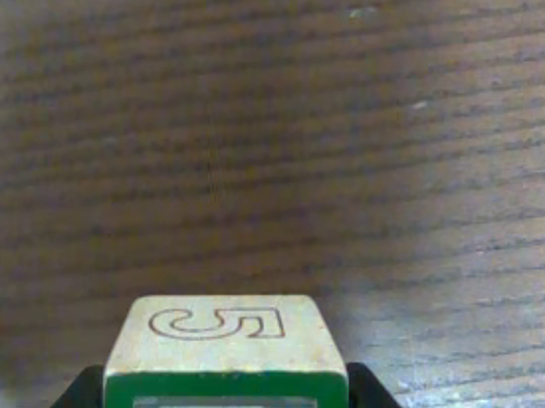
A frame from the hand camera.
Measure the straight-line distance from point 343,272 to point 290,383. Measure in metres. 0.035 m
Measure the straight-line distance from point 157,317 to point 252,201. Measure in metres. 0.025 m
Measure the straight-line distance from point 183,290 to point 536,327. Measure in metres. 0.060 m
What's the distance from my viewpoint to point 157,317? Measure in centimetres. 9.3 cm
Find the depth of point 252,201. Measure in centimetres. 10.6 cm
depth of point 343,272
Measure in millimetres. 109 mm
